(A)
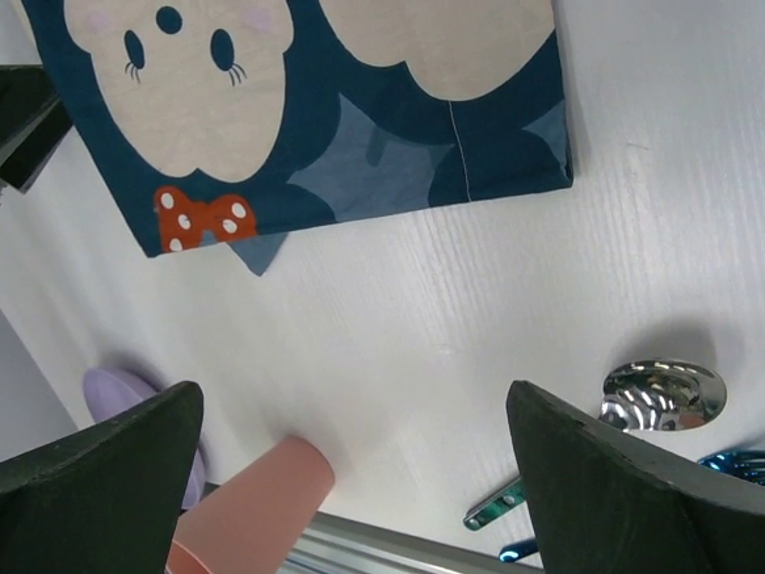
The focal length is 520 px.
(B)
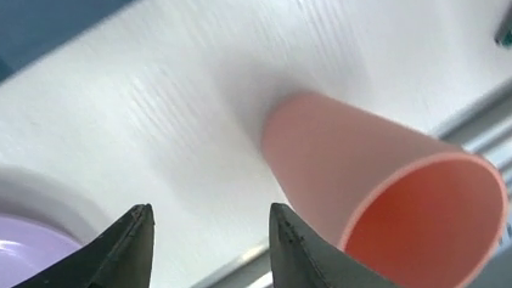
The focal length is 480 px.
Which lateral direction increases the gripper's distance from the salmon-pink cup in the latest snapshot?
left
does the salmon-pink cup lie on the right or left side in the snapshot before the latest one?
left
